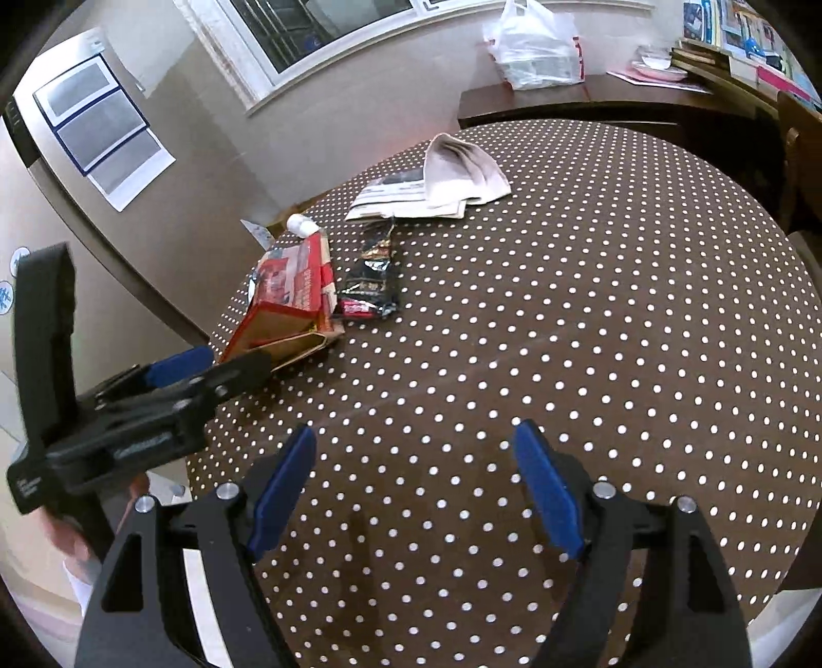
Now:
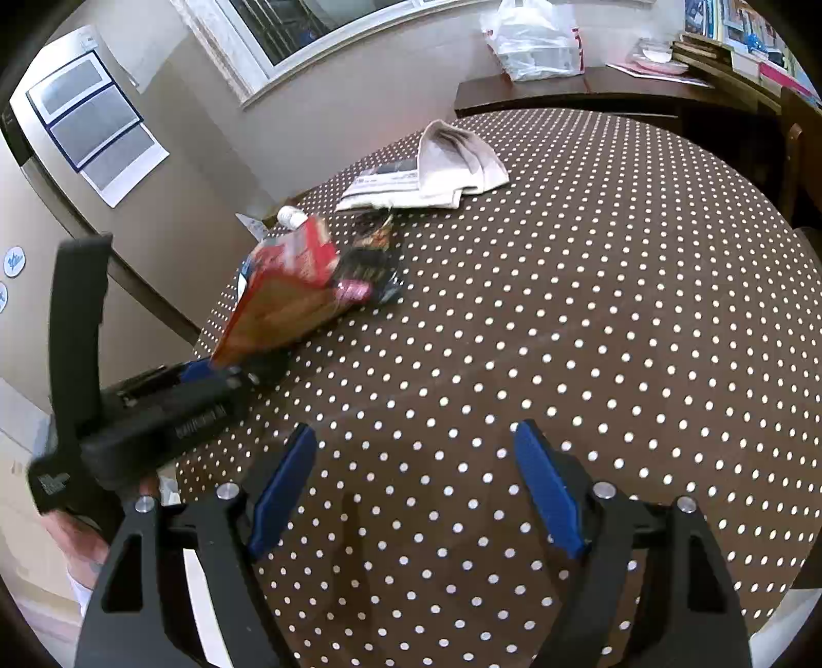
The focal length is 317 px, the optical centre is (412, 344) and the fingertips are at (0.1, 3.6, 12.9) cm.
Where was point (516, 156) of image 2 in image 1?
[518, 168]
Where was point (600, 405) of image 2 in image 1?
[595, 401]
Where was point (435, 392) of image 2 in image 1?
[442, 390]
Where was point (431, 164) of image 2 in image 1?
[437, 175]
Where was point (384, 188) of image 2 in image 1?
[391, 198]
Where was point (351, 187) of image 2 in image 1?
[359, 196]
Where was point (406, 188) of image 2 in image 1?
[413, 198]
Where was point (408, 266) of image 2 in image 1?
[415, 273]
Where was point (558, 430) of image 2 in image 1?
[556, 424]
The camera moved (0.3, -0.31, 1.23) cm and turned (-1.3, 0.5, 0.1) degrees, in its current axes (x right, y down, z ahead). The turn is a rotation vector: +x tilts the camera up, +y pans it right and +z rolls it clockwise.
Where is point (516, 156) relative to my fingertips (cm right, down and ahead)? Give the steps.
In image 1: (518, 168)
Lens distortion: too large to triangulate
Depth ≈ 24.3 cm
Right of the camera ≈ 9.5 cm
Down from the camera ≈ -17.3 cm
From the fingertips = (right, down, depth) - fingertips = (9.5, -17.3, 24.3) - (0.1, 3.6, 12.9) = (9.4, -20.9, 11.4) cm
Between the fingers? no
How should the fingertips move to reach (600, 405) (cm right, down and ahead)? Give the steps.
In image 1: (595, 401)
Lens distortion: too large to triangulate
Depth ≈ 11.7 cm
Right of the camera ≈ 8.0 cm
Down from the camera ≈ 2.6 cm
From the fingertips = (right, down, depth) - fingertips = (8.0, 2.6, 11.7) - (0.1, 3.6, 12.9) = (7.9, -1.0, -1.2) cm
Between the fingers? no
